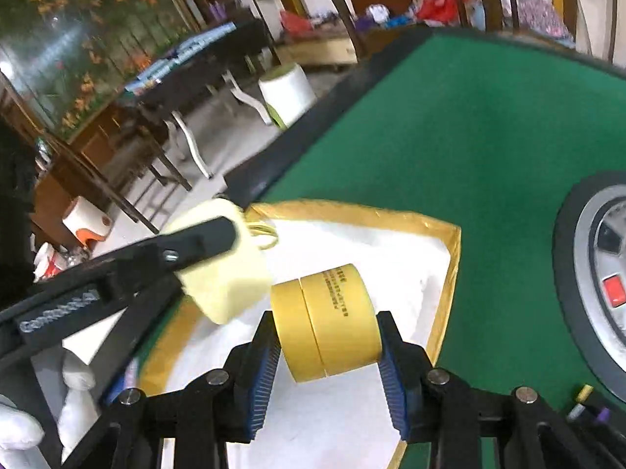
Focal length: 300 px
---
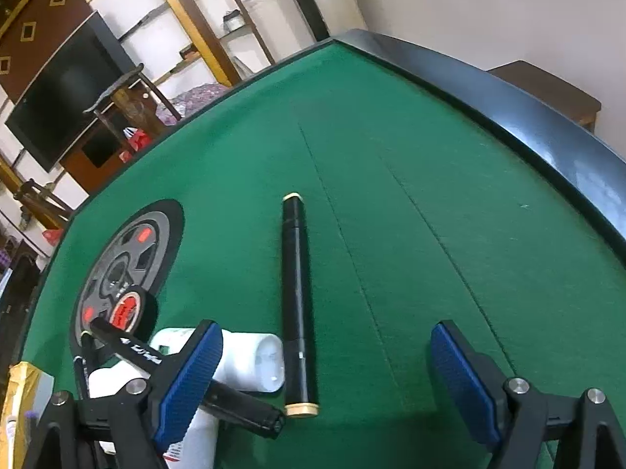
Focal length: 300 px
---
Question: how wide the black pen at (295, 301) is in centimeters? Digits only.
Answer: 1.6

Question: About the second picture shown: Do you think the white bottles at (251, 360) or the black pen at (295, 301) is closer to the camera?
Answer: white bottles

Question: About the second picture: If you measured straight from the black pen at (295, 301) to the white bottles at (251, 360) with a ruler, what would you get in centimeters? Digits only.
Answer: 4.0

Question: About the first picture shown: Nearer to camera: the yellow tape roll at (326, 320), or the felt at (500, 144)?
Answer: yellow tape roll

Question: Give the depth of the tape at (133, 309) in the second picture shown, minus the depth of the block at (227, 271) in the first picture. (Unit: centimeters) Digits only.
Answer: 5.5

